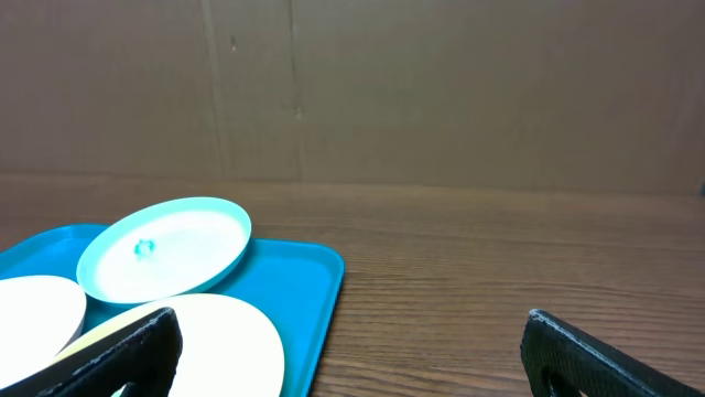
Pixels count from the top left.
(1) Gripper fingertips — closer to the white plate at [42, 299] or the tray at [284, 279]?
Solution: tray
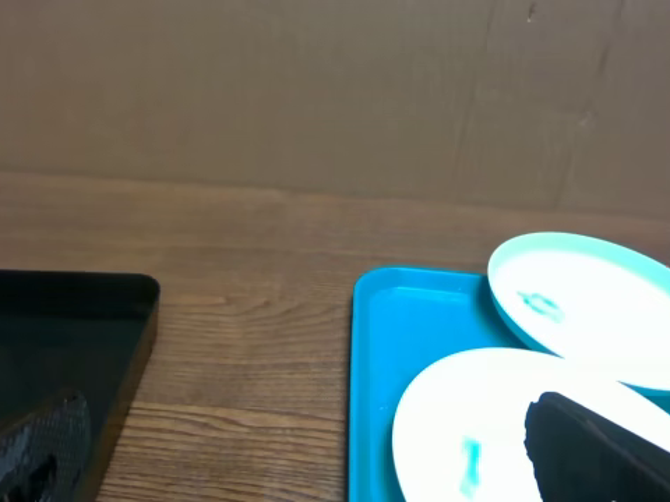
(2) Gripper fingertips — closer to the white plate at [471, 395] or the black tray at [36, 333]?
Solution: white plate
